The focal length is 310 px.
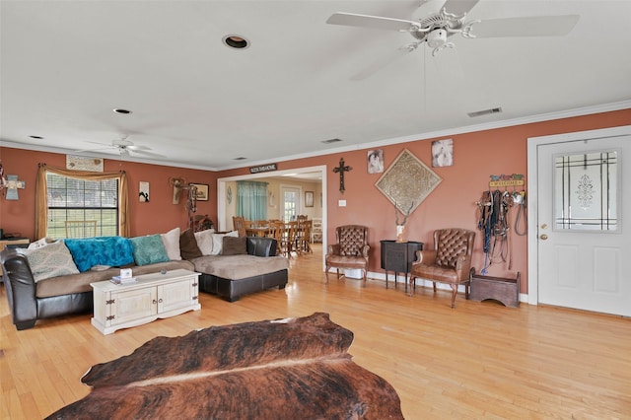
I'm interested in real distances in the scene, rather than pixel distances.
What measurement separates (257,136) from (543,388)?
454 centimetres

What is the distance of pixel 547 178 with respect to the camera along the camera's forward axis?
3910 millimetres

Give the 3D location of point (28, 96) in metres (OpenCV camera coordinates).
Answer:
(-2.95, -1.17, 3.17)

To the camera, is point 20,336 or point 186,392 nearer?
point 186,392

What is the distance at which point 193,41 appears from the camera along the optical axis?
2.18 m

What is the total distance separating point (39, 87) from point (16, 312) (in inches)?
87.9

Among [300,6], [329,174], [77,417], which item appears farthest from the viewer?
[329,174]

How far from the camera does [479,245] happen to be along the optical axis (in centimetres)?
435

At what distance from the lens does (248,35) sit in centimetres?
212

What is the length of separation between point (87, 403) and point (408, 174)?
4674 mm

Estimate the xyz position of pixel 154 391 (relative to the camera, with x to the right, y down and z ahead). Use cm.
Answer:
(-86, 97, 164)

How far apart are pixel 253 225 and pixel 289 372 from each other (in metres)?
7.31

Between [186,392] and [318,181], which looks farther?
[318,181]

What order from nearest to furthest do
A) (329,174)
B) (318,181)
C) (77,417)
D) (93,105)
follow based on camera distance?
(77,417) < (93,105) < (329,174) < (318,181)

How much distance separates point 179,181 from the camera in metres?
7.62

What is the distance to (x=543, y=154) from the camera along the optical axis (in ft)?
12.9

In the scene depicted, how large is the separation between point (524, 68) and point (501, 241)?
2.39 meters

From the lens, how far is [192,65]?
2.54 m

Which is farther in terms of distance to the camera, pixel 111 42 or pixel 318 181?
pixel 318 181

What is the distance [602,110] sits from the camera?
357cm

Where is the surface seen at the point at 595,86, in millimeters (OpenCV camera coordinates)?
(2726, -1202, 2998)

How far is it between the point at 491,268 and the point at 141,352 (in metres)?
4.24

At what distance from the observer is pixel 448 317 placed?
346 cm
